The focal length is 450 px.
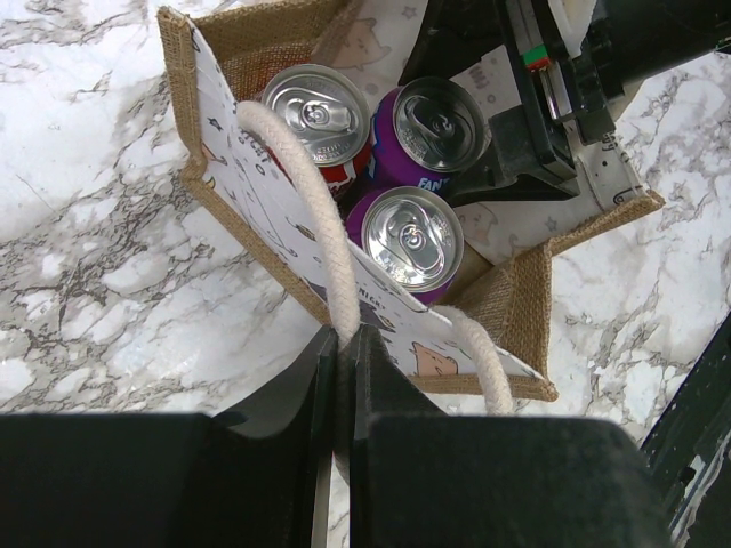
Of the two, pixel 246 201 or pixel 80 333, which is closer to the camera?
pixel 246 201

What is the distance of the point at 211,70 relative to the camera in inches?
6.66

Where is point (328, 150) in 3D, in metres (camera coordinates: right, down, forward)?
(-0.020, -0.063, 0.217)

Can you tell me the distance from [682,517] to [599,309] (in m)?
0.19

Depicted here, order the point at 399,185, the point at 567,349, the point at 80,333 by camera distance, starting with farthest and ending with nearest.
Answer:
the point at 567,349, the point at 80,333, the point at 399,185

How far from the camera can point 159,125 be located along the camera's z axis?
306 mm

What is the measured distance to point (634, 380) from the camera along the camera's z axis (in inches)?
15.56

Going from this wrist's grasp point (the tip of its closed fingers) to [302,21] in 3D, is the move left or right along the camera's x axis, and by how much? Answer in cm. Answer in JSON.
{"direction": "left", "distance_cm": 2.3}

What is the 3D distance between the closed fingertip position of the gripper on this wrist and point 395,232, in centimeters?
8.5

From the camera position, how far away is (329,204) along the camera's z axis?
5.52 inches

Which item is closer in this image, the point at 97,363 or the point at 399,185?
the point at 399,185

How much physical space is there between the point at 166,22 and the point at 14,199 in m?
0.19

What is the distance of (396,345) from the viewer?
22.7 centimetres

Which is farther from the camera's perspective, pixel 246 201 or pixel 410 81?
pixel 410 81

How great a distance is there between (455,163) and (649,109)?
13.89 inches

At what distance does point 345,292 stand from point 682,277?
43.5 centimetres

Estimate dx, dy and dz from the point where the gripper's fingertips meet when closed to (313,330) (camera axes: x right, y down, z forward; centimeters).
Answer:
(-3.2, 1.7, 16.5)

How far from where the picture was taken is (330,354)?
0.370 ft

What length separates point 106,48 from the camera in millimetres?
304

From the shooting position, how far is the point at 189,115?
0.704 feet

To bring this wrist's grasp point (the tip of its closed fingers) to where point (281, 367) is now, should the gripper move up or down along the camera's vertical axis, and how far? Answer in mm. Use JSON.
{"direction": "down", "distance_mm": 40}

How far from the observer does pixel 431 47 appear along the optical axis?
0.23 meters

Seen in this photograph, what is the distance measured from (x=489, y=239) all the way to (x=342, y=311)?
0.23 m

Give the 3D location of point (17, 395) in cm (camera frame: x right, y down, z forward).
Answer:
(-20.3, 6.7, 25.5)

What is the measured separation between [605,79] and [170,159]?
0.26 meters

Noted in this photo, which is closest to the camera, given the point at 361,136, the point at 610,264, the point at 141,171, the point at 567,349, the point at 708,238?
the point at 361,136

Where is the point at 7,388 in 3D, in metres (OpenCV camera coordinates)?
(-0.208, 0.062, 0.254)
